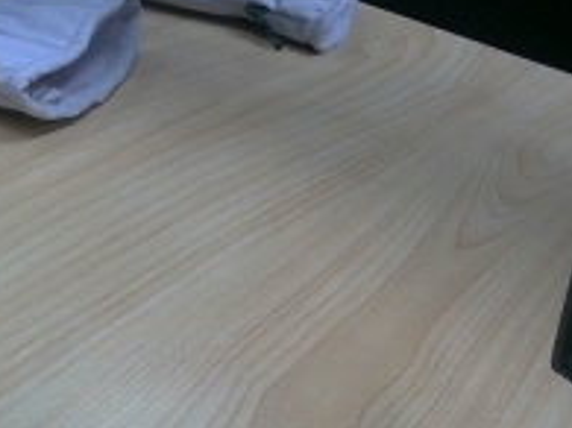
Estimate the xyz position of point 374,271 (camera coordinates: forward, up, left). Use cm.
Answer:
(22.1, -1.9, -2.8)

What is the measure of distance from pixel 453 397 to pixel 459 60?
28.2 cm

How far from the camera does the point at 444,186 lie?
0.28 m

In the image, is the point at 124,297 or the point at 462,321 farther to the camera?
the point at 462,321

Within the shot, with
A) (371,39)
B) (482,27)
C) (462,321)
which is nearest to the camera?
(462,321)

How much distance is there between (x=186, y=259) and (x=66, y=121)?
100mm

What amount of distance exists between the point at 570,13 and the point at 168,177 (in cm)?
34.6

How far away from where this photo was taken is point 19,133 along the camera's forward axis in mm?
246

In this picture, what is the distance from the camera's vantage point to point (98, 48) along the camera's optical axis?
27.7 centimetres

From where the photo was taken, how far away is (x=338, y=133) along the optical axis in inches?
11.88

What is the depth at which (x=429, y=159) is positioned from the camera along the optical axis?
0.30 m

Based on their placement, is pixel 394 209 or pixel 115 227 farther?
pixel 394 209

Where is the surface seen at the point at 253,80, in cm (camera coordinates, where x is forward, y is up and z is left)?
(33.4, 6.9, 1.8)

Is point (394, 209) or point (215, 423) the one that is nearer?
point (215, 423)

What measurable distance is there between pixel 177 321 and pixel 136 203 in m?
0.06

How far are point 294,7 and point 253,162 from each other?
0.14 m

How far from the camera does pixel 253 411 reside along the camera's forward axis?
0.526 ft

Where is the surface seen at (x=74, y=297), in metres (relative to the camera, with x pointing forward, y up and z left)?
(0.178, -0.024, 0.061)

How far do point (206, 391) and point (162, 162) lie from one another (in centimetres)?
11.4

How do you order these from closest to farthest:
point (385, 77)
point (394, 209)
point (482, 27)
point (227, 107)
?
point (394, 209)
point (227, 107)
point (385, 77)
point (482, 27)

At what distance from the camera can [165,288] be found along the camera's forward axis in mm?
190

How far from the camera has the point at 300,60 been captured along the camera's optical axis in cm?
37.0

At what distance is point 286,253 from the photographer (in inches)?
8.59
